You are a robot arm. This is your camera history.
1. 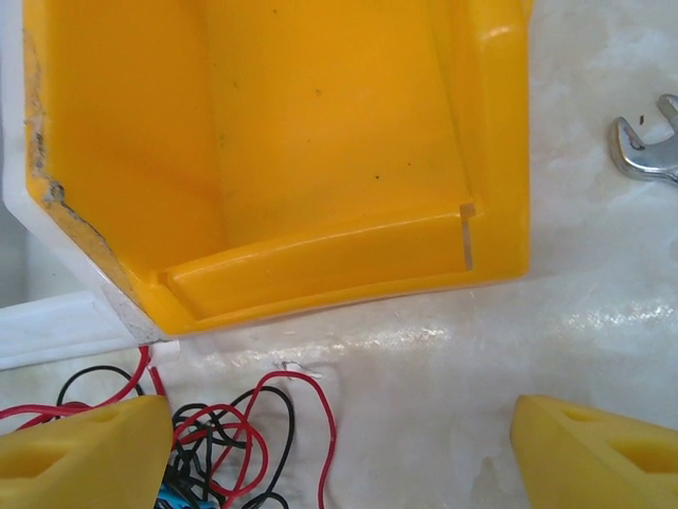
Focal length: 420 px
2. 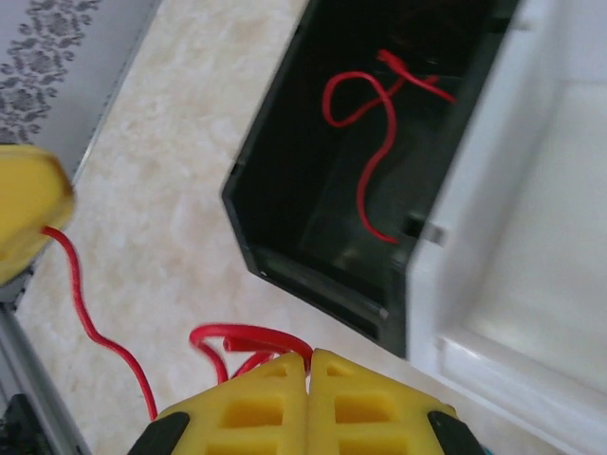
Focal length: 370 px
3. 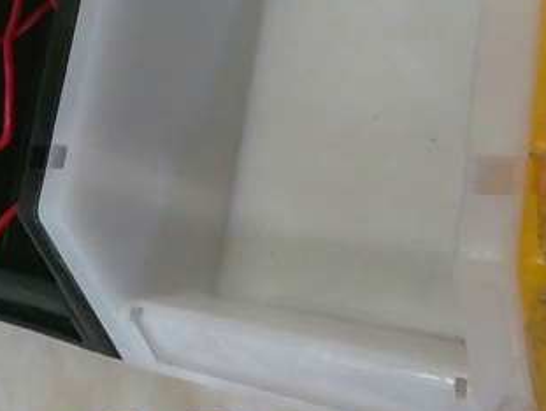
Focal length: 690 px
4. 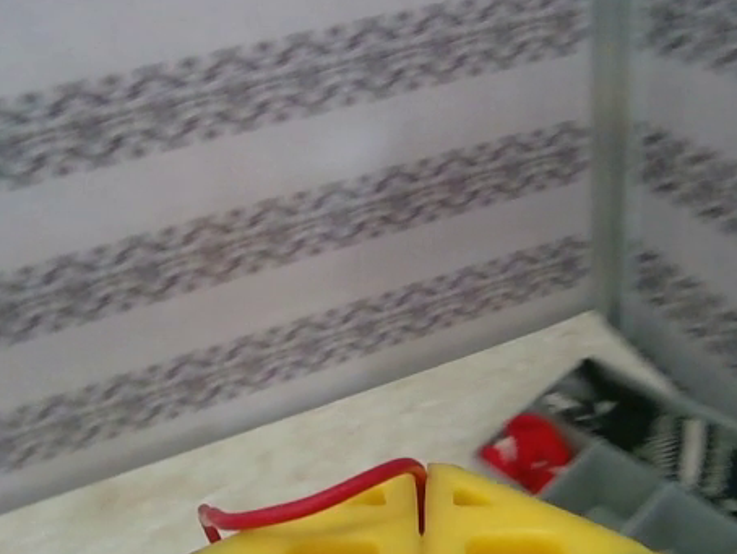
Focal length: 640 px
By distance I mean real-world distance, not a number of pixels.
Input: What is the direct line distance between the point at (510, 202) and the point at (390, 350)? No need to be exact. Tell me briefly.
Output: My estimate is 20cm.
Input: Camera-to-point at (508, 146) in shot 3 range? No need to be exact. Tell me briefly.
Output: It's roughly 13cm from the lens.
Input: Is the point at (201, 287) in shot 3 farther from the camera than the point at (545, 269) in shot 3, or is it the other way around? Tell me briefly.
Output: That would be the point at (201, 287) in shot 3.
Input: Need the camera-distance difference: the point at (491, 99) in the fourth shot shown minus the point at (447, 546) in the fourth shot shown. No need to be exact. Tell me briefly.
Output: Roughly 52cm farther from the camera.
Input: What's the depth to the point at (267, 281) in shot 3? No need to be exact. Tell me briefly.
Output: Somewhere near 23cm.
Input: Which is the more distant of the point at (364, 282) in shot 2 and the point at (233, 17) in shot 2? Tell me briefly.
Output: The point at (233, 17) in shot 2 is further away.
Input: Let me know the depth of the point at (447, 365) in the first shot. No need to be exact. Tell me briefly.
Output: I'd estimate 14cm.
